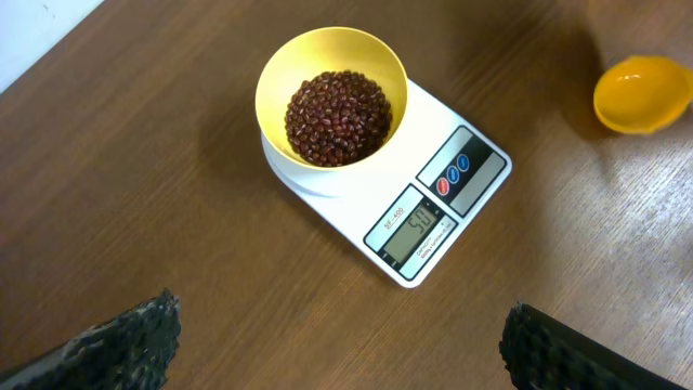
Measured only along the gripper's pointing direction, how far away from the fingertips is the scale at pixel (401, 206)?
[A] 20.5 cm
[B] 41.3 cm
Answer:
A
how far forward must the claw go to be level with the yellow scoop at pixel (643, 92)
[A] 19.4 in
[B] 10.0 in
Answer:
B
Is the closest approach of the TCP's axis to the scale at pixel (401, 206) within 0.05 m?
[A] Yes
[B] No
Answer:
B
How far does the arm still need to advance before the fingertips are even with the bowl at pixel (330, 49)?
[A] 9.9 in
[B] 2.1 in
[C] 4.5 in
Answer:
A
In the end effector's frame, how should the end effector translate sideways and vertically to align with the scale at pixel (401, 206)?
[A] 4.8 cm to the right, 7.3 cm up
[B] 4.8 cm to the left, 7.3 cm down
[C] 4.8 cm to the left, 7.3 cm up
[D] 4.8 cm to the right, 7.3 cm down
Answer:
D
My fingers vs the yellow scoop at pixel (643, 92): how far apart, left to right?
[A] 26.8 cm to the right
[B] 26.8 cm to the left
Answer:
A
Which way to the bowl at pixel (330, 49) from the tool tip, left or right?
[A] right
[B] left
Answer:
B
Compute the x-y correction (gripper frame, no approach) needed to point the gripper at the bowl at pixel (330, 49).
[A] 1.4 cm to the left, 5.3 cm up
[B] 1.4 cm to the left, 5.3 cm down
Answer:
A
